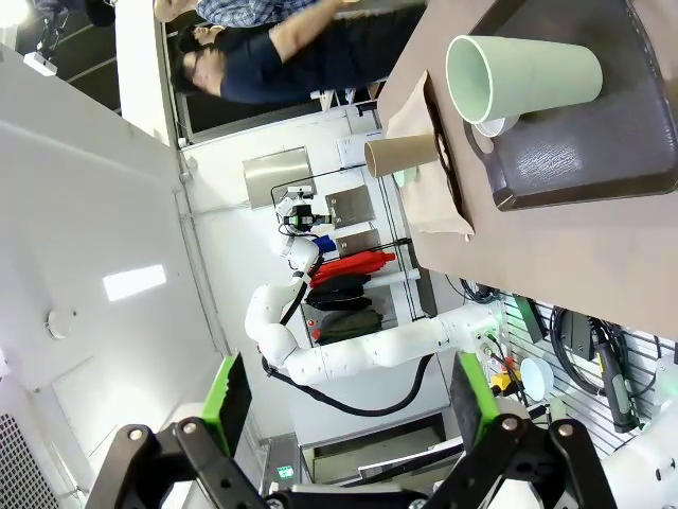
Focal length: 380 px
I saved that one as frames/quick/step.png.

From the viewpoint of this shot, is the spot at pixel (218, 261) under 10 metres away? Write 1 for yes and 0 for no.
1
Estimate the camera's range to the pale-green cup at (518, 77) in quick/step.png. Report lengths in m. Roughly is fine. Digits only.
0.3
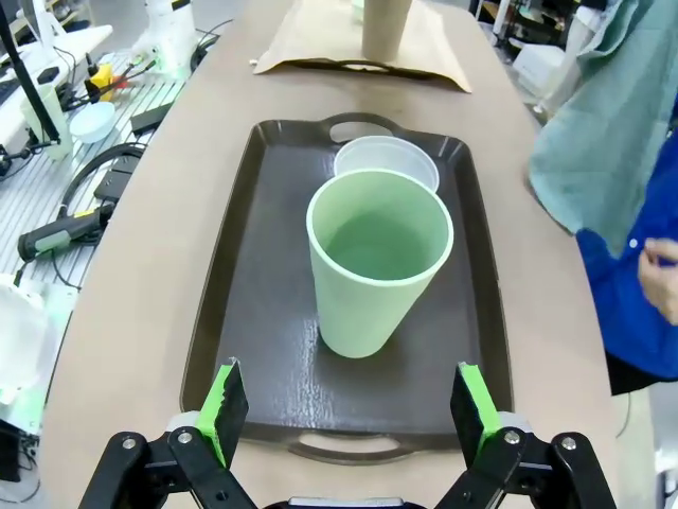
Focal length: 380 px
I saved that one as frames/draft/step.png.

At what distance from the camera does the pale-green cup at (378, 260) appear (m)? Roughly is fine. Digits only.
0.3
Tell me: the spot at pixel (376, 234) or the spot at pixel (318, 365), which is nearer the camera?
spot at pixel (376, 234)
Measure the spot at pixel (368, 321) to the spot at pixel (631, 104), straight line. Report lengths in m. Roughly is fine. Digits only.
0.4
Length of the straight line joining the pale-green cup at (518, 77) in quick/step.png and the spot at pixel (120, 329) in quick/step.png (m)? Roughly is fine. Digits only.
2.8
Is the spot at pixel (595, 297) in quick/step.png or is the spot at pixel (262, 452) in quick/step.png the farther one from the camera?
spot at pixel (262, 452) in quick/step.png
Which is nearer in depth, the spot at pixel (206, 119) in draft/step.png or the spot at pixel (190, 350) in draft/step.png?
spot at pixel (190, 350) in draft/step.png
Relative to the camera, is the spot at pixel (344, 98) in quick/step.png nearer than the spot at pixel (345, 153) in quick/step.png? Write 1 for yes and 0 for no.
1
